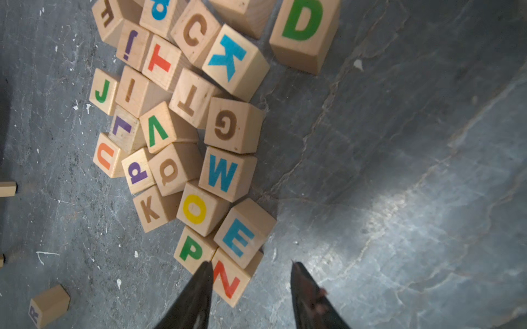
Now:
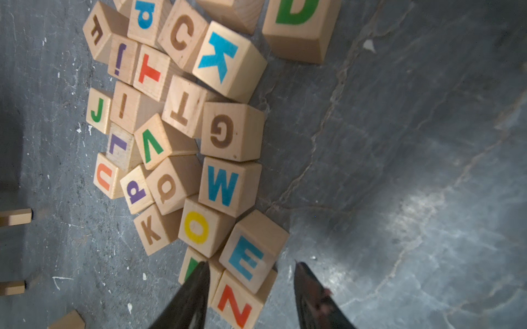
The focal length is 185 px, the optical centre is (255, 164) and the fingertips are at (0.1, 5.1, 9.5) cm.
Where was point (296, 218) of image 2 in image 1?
[284, 208]
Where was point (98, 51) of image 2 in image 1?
[107, 34]
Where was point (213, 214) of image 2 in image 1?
[211, 198]
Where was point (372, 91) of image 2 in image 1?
[357, 104]
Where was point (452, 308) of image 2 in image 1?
[402, 286]
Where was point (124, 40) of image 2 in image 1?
[135, 27]
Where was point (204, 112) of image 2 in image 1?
[210, 106]
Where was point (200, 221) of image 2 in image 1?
[198, 203]
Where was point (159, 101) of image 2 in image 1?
[167, 90]
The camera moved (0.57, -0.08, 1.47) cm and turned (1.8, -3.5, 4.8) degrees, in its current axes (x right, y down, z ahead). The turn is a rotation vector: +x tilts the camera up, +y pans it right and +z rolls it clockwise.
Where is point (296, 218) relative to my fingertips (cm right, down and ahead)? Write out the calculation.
In image 1: (284, 208)
Lens distortion: small
With the camera's turn undone = (284, 208) rotated by (-1.8, 3.5, -4.8) degrees = (300, 212)
Shift in y = 212 - 218 = -6 px, too small to triangulate
Depth by eye ≈ 12.3 cm
Right of the camera ≈ 2.8 cm
Down from the camera ≈ 3.4 cm
Offset = (right, down, depth) - fingertips = (2.8, 3.4, 12.3) - (0.1, 5.1, 9.5) = (2.7, -1.7, 2.8) cm
Is that point where the fingertips would close? no
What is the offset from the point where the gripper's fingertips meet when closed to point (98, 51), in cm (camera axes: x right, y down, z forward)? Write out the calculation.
In image 1: (107, 34)
Lens distortion: small
With the camera's turn undone = (107, 34) rotated by (-1.8, 3.5, -4.8) degrees = (118, 60)
Shift in x = 118 - 98 = 20 px
Pixels from centre = 118 - 255 = -137 px
Depth = (focal length × move right - pixels from centre × move ahead) / shift = (185 × 0.57 - (-137) × 1.47) / 20 = (105.45 - (-201.39)) / 20 = 306.84 / 20 = 15.3 cm
Right of the camera ≈ -13.0 cm
Down from the camera ≈ -8.8 cm
Offset = (right, down, depth) - fingertips = (-13.0, -8.8, 15.3) - (0.1, 5.1, 9.5) = (-13.1, -13.9, 5.8) cm
Is that point where the fingertips would close? no
